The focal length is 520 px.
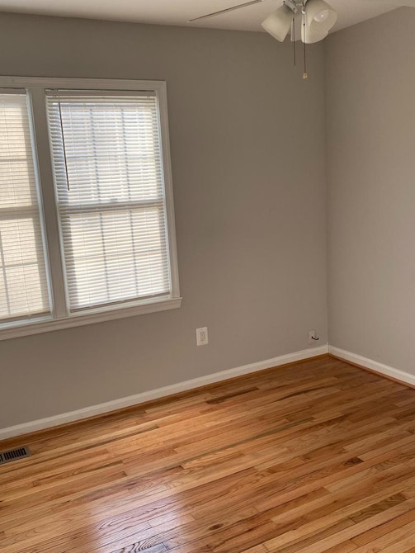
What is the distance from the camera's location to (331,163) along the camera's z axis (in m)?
4.12

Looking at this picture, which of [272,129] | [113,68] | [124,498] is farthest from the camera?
[272,129]

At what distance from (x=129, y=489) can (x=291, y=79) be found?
3.05 m

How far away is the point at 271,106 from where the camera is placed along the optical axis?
3850 mm

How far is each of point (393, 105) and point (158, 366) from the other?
2411mm

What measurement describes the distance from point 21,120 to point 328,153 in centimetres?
233

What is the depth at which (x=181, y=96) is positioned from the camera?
3498 mm

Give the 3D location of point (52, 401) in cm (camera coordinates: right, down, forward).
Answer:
(-100, 81, 332)

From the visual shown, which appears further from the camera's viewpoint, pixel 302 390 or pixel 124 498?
pixel 302 390

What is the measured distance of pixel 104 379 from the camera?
348 cm

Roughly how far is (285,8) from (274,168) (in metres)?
1.75

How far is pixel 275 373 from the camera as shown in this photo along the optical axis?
4.07 metres

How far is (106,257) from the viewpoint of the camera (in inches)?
133

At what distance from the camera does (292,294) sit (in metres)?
4.17

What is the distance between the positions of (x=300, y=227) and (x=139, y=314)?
1.49 meters

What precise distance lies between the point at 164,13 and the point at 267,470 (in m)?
2.71

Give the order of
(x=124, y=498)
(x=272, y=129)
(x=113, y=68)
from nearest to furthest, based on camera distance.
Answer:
1. (x=124, y=498)
2. (x=113, y=68)
3. (x=272, y=129)

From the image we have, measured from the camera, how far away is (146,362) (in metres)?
3.62

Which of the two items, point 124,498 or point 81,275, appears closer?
point 124,498

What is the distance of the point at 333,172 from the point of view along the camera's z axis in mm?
4110

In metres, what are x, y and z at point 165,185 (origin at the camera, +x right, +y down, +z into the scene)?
(-0.29, -0.62, 3.50)

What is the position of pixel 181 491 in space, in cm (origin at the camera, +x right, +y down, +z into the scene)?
(-13, 108, 261)
